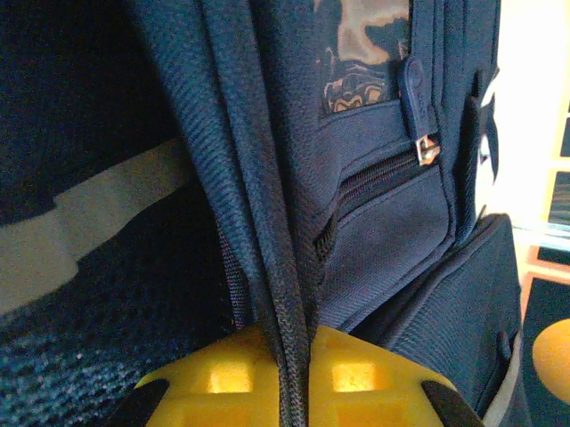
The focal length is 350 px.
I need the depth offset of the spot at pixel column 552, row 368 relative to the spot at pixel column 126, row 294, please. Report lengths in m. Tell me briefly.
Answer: Around 0.61 metres deeper.
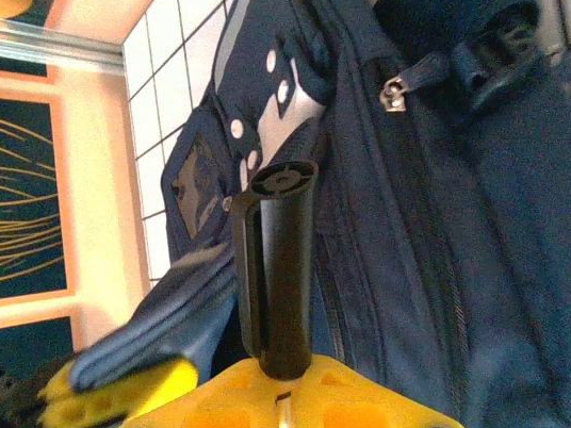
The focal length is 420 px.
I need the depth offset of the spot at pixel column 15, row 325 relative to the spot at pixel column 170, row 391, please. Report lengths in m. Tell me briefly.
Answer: Around 0.43 metres deeper.
